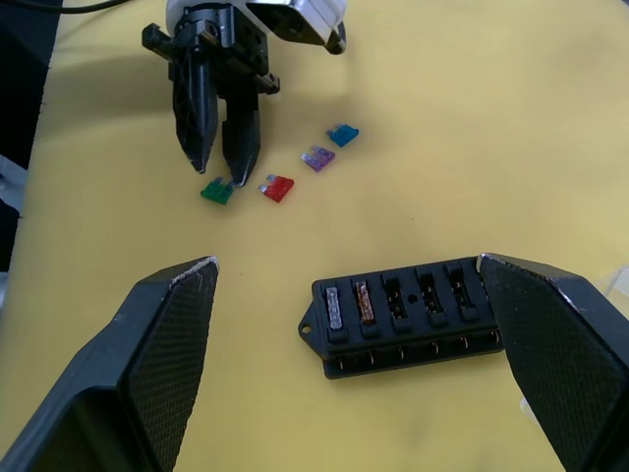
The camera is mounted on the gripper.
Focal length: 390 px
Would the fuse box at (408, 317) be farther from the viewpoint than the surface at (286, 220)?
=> no
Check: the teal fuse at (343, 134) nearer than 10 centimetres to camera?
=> no
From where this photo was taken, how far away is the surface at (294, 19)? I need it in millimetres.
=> 248 millimetres
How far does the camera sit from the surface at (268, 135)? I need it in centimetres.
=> 29.0 centimetres
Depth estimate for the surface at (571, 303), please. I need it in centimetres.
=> 6.8 centimetres
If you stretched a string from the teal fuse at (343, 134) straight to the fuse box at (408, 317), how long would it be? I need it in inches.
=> 6.1 inches
